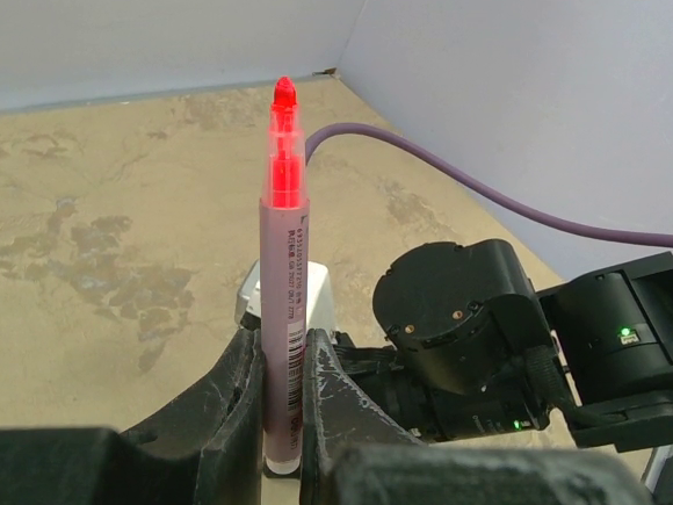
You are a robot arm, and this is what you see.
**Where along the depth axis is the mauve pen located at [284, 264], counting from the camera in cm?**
11.1 cm

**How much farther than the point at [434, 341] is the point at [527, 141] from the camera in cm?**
53.3 cm

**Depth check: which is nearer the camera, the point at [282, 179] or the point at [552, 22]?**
The point at [282, 179]

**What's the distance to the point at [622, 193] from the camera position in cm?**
68.9 cm

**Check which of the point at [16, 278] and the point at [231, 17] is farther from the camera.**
The point at [231, 17]

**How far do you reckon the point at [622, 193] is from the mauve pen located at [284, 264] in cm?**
70.6 cm

